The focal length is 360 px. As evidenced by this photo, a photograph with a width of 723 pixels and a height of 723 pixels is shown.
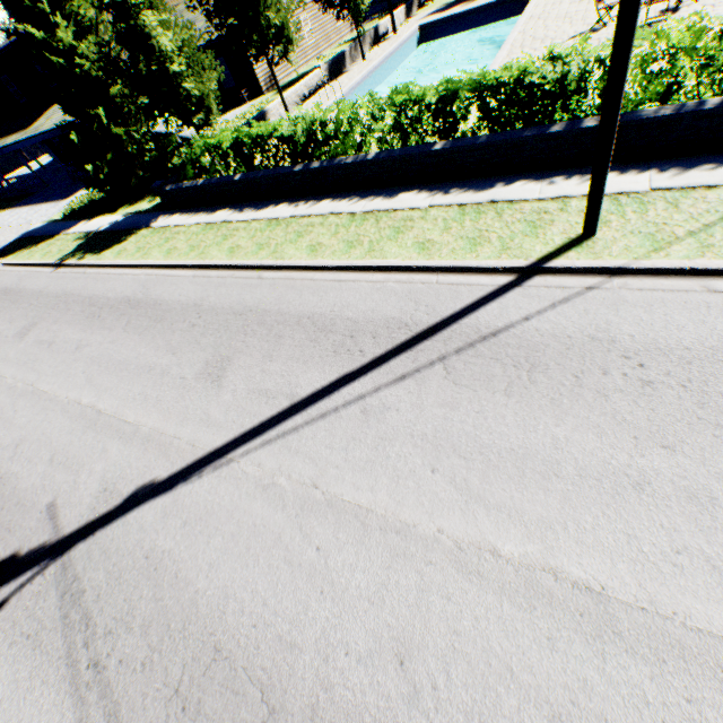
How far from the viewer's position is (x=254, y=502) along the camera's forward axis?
15.4ft

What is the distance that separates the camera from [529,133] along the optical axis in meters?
7.45

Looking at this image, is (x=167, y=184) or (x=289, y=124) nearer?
(x=289, y=124)

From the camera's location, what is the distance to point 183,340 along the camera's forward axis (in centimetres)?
769

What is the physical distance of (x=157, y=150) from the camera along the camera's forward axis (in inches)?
680

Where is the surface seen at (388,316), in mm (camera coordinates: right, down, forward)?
(461, -775, 6281)

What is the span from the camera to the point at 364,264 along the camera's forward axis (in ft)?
24.1

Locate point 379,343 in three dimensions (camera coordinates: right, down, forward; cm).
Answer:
(29, -29, 591)

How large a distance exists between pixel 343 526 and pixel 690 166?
831 centimetres

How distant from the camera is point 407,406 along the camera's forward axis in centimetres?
496

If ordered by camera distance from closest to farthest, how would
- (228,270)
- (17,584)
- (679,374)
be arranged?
1. (679,374)
2. (17,584)
3. (228,270)

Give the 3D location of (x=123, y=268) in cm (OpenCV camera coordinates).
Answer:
(-755, -296, 1148)

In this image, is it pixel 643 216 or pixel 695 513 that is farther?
pixel 643 216

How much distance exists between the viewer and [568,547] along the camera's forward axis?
3.41 m

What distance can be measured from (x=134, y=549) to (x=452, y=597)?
13.4ft

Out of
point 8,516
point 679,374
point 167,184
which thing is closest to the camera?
point 679,374

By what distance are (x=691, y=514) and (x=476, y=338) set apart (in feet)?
9.91

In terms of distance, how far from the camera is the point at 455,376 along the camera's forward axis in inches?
199

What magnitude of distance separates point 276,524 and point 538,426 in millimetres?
3348

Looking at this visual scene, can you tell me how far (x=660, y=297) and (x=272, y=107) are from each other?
1871 centimetres

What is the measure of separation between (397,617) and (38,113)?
36.4 m

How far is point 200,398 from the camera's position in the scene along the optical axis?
6.32 meters

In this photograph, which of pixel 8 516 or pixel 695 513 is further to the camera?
pixel 8 516
